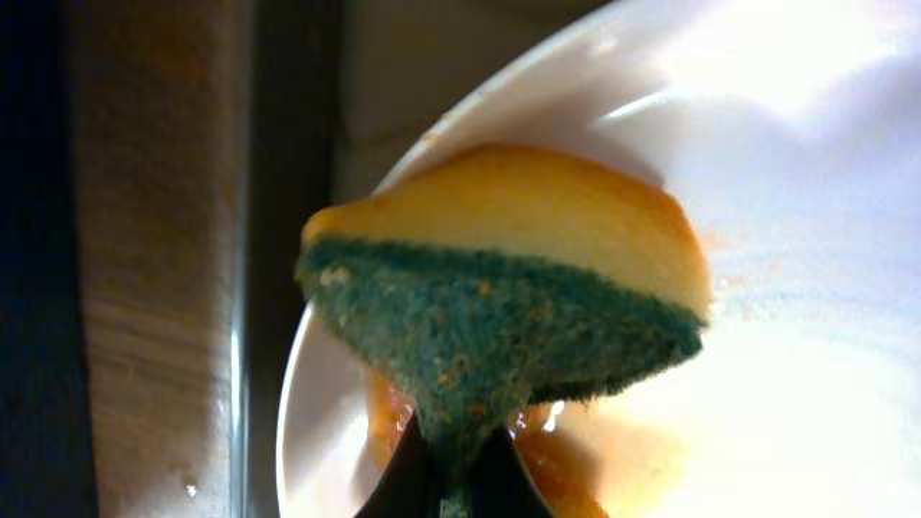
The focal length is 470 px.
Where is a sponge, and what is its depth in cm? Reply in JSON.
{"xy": [507, 281], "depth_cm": 6.5}
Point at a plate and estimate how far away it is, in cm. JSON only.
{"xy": [743, 100], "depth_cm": 7.3}
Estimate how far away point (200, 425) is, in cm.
12.2
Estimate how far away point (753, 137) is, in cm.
7.4
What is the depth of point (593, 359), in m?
0.07
